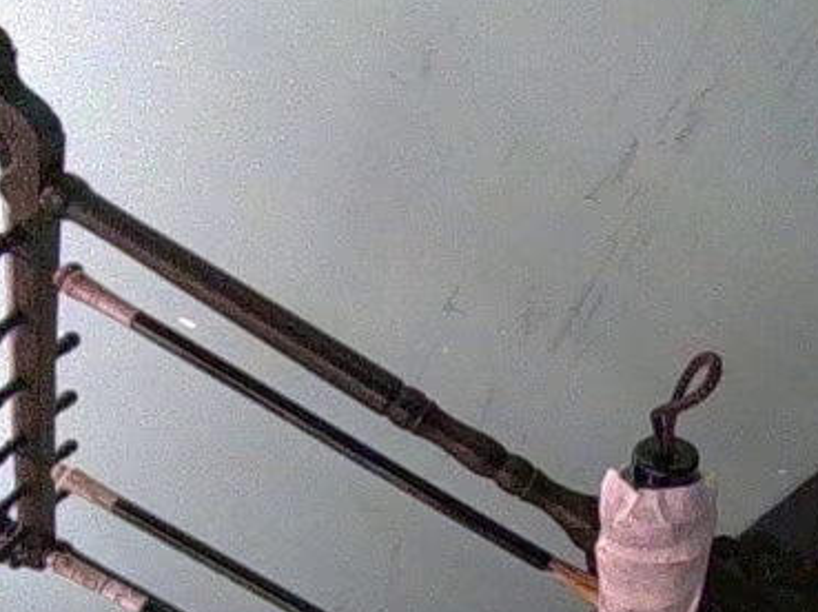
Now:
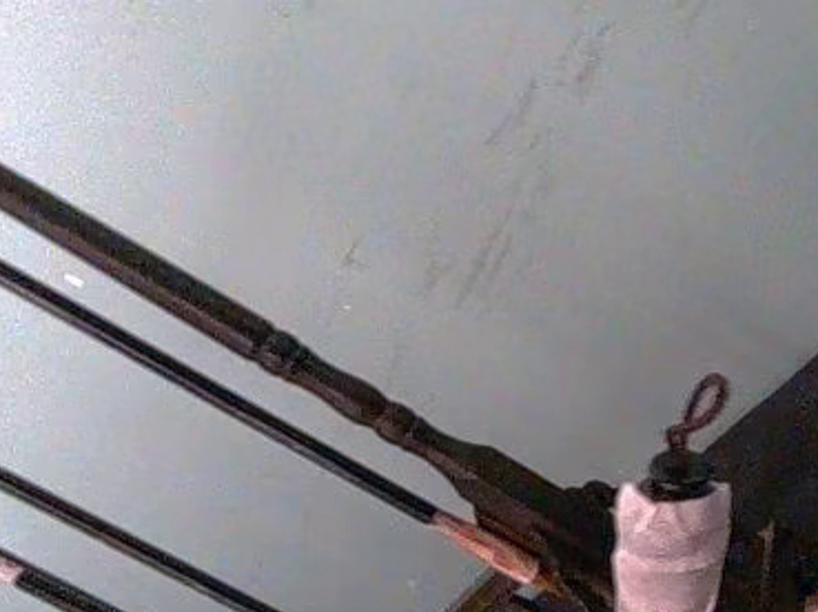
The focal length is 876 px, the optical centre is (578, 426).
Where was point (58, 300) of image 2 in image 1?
[208, 358]
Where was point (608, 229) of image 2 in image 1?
[703, 278]
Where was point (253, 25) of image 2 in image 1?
[370, 92]
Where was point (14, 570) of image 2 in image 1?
[139, 600]
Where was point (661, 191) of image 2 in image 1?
[757, 242]
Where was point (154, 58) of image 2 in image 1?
[276, 123]
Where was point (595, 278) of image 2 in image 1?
[689, 324]
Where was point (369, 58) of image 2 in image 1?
[477, 121]
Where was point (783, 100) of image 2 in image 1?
out of view
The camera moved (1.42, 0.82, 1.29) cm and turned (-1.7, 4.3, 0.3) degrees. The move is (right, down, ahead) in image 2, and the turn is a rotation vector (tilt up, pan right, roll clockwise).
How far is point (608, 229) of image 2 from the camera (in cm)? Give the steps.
In image 1: (703, 278)
Lens distortion: small
Without the rotation = (703, 278) rotated by (1.7, -4.3, -0.3) degrees = (636, 252)
Shift in x = 636 − 608 = 28 px
Pixels from centre = 636 − 578 = 58 px
Depth = (focal length × move right − pixels from centre × move ahead) / shift = (876 × 1.42 − 58 × 1.29) / 28 = (1243.92 − 74.82) / 28 = 1169.1 / 28 = 41.8 cm
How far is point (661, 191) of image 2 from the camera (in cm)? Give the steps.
In image 1: (757, 242)
Lens distortion: small
Without the rotation = (757, 242) rotated by (1.7, -4.3, -0.3) degrees = (689, 216)
Shift in x = 689 − 661 = 28 px
Pixels from centre = 689 − 578 = 111 px
Depth = (focal length × move right − pixels from centre × move ahead) / shift = (876 × 1.42 − 111 × 1.29) / 28 = (1243.92 − 143.19) / 28 = 1100.73 / 28 = 39.3 cm
